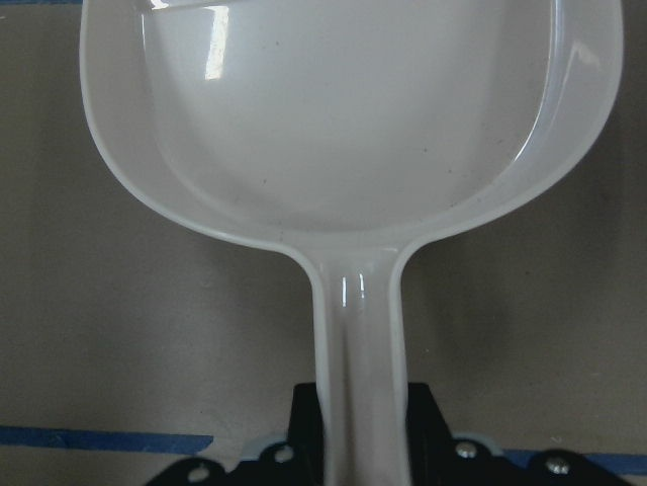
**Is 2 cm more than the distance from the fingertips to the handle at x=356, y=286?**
no

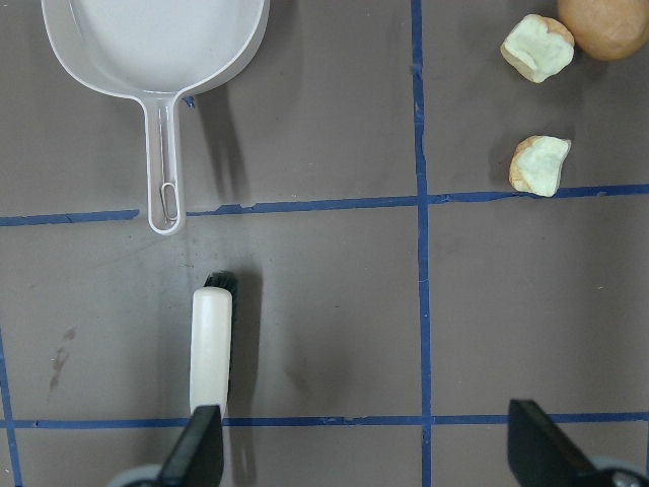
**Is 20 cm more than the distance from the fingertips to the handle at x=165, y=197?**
no

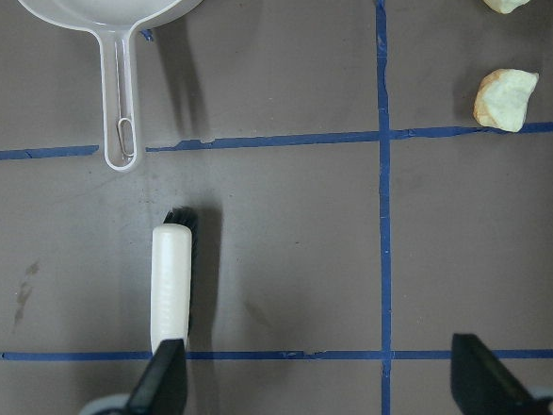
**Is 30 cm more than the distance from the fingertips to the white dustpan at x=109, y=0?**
no

